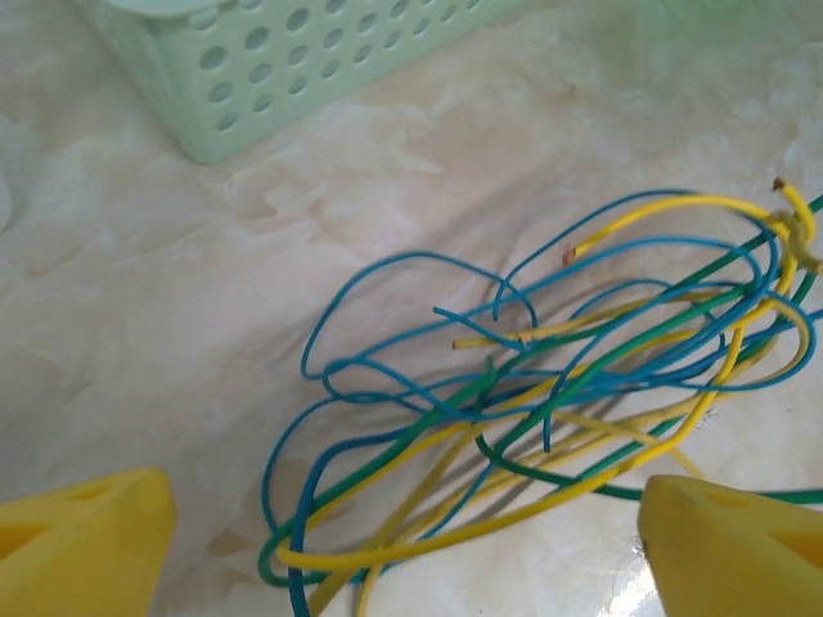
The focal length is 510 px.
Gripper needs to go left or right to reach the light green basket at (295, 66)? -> left
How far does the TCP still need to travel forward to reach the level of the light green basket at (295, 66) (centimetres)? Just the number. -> 12.5
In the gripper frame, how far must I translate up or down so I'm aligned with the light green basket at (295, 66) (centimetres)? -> up: 7.2
